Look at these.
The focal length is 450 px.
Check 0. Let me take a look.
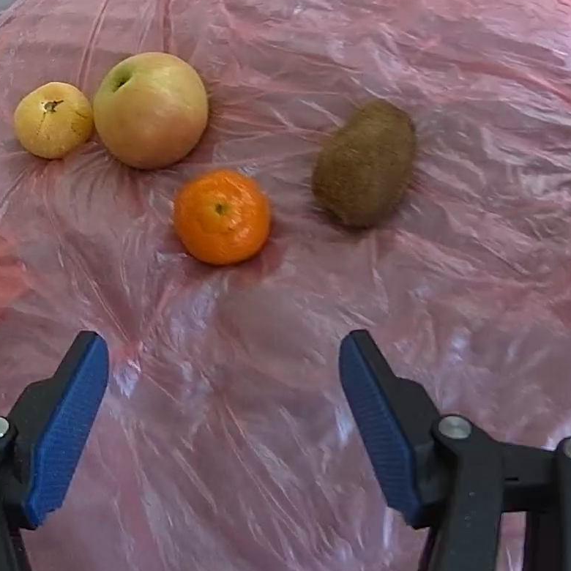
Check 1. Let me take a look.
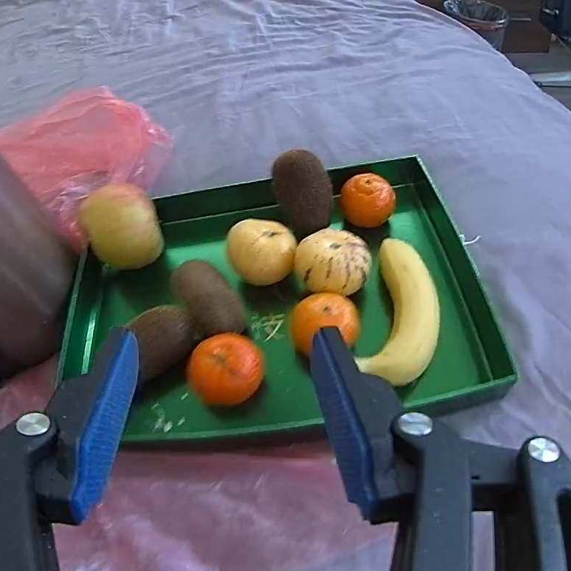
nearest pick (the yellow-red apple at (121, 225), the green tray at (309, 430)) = The green tray.
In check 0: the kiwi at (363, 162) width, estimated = 5 centimeters.
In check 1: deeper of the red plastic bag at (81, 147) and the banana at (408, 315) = The red plastic bag.
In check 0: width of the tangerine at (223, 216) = 5 centimeters.
